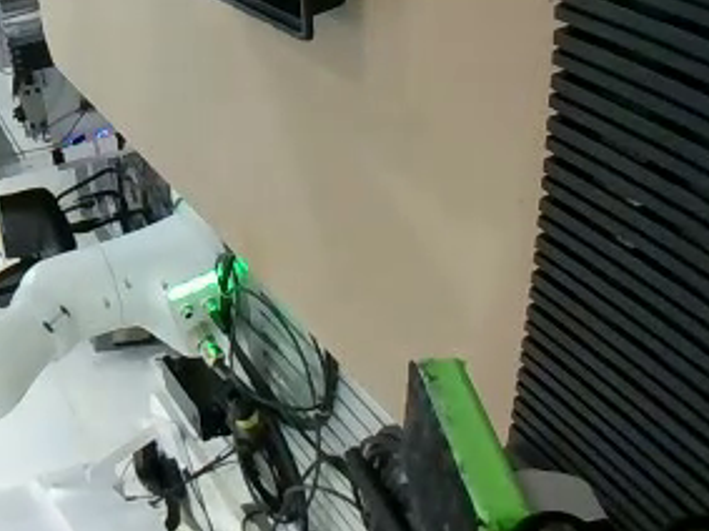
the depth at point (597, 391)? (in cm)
33.5 cm
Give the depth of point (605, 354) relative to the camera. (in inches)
12.9 in
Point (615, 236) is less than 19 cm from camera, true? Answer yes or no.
no
